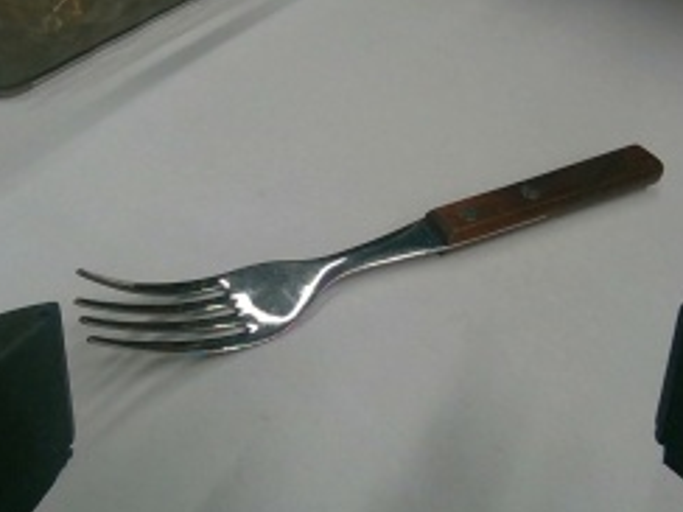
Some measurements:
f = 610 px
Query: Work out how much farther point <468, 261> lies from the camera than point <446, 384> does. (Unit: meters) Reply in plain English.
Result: Point <468, 261> sits deeper in the scene than point <446, 384>, by 0.031 metres.
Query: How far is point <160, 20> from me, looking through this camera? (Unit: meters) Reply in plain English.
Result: Point <160, 20> is at a depth of 0.248 metres.
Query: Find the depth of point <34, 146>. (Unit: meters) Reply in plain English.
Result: Along the camera's viewing axis, point <34, 146> is 0.189 metres out.
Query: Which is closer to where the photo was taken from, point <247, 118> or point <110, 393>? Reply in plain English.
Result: Measured from the camera, the closer of point <247, 118> and point <110, 393> is point <110, 393>.
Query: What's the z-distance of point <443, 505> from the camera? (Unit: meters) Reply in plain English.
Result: Relative to the camera, point <443, 505> sits at a depth of 0.136 metres.
